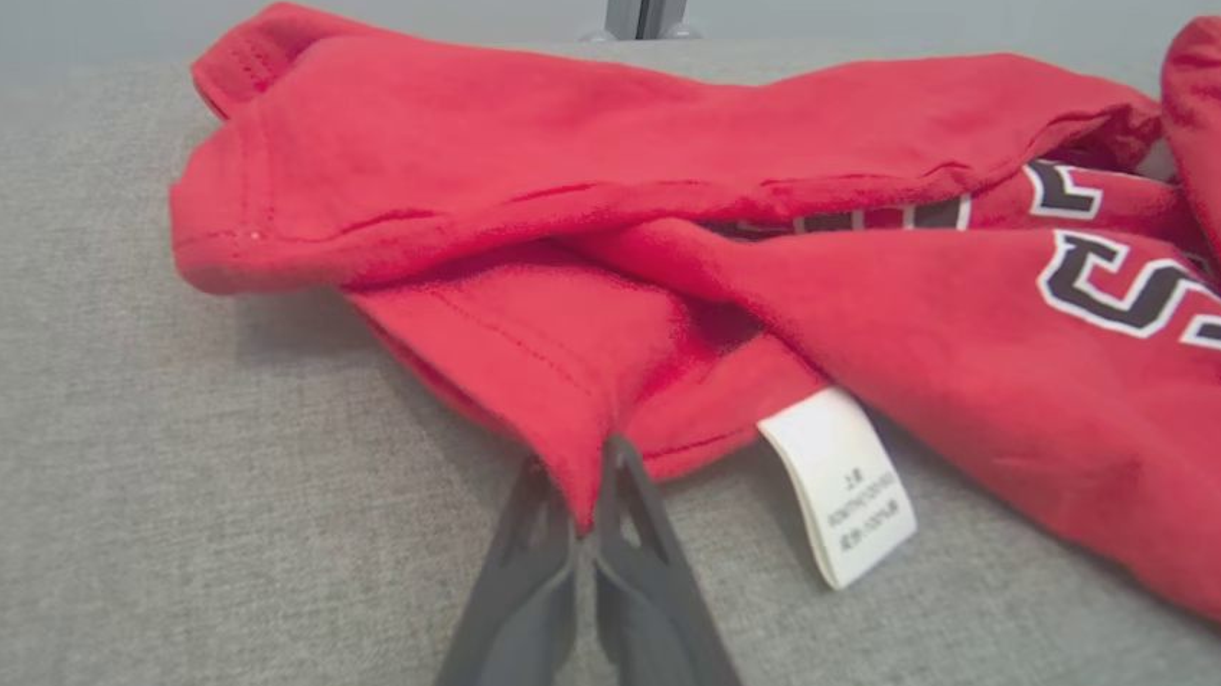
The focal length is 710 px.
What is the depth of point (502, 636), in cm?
7.1
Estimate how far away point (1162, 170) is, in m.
0.201
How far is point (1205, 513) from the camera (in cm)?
12.1
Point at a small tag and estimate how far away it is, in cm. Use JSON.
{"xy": [849, 490], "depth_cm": 12.3}
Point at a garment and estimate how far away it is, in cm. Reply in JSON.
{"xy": [1202, 356], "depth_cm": 16.0}
